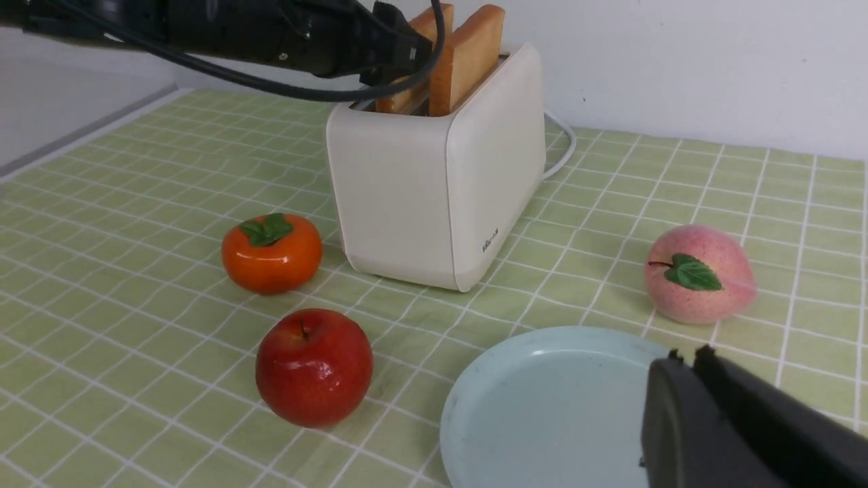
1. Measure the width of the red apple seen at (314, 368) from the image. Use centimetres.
8 centimetres.
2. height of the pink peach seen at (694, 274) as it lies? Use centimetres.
7 centimetres.
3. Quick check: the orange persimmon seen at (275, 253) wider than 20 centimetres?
No.
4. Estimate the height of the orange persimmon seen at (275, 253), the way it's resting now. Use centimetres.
6 centimetres.
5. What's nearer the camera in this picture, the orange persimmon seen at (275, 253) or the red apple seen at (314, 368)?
The red apple.
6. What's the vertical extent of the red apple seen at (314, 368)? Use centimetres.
7 centimetres.
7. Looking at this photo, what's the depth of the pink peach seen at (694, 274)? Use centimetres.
44 centimetres.
